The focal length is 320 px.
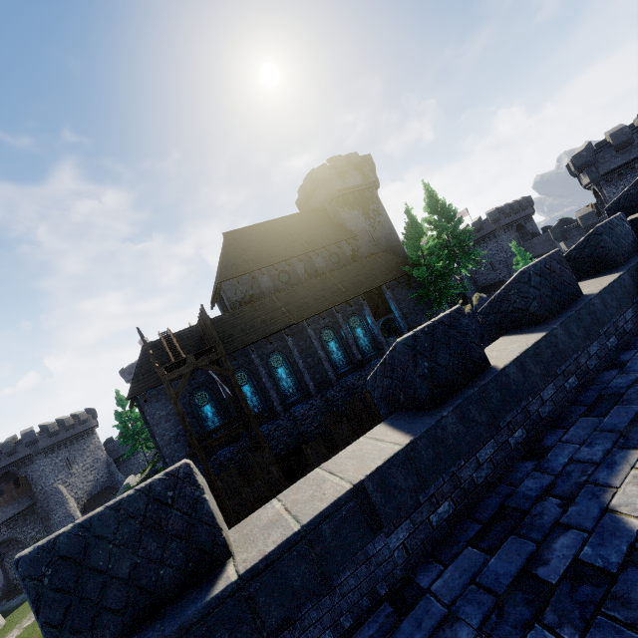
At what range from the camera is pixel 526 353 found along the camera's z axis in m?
4.57

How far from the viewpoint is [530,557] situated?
281 cm

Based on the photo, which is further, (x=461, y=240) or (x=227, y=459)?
(x=461, y=240)

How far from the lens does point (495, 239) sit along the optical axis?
167 ft

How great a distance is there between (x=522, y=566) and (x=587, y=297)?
4.87 meters

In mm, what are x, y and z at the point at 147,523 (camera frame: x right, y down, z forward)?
(-1487, 1771, 2758)

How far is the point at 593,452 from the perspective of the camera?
11.8 feet

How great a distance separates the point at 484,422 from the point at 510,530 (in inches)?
46.0

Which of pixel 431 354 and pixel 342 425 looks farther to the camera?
pixel 342 425

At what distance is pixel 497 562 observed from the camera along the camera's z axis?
2.87 m

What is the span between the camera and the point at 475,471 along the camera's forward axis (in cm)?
377

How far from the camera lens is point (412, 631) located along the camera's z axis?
8.68ft

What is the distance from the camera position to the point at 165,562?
2750mm

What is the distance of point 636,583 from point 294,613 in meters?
2.62

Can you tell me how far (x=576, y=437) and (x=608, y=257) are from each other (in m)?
4.93

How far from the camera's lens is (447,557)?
3.17 metres

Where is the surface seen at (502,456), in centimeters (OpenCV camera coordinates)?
(230, 171, 399)

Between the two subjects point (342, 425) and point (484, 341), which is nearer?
point (342, 425)

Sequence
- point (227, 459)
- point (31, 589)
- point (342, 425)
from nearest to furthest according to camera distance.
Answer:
point (31, 589)
point (342, 425)
point (227, 459)

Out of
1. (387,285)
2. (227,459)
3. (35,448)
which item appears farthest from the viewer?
(35,448)

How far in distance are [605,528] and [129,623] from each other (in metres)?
4.04

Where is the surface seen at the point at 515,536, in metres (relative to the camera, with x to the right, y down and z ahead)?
(1.87, 2.07, 3.03)

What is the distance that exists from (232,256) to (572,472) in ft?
95.5
